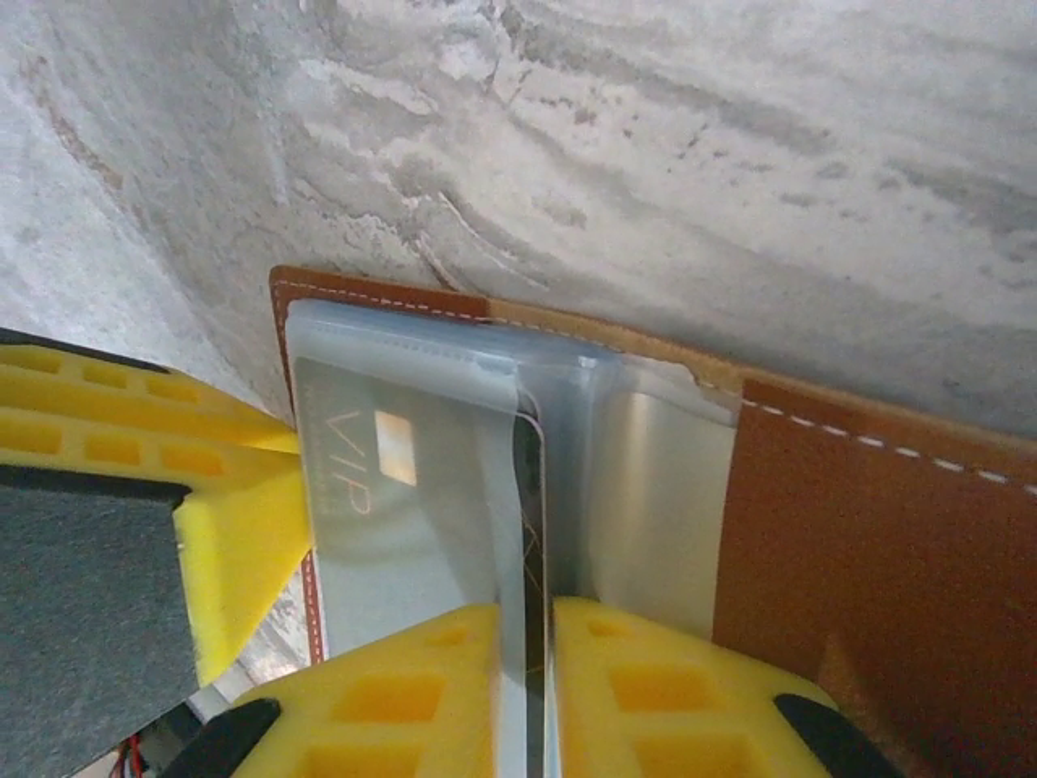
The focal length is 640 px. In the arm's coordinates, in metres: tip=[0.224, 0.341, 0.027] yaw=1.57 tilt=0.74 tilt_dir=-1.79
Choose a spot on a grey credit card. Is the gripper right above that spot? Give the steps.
Grey credit card: at (391, 504)
Where the gripper would land: (527, 629)
Offset right in the image ≈ -0.026 m
Offset up in the image ≈ 0.013 m
Image right, in the arm's axes = (cos(yaw), sin(yaw)) = (cos(1.57), sin(1.57)) = (0.001, 1.000)
Image up, in the arm's axes = (-sin(yaw), cos(yaw)) = (-1.000, 0.001)
Move = offset right * image right + offset up * image up = -0.026 * (0.001, 1.000) + 0.013 * (-1.000, 0.001) = (-0.013, -0.026) m
Target = tip + move = (0.224, 0.341) + (-0.013, -0.026) = (0.211, 0.315) m
Length of the move = sqrt((-0.013)^2 + (-0.026)^2) = 0.029 m
Lined up (within 0.02 m)? 0.029 >= 0.02, so no
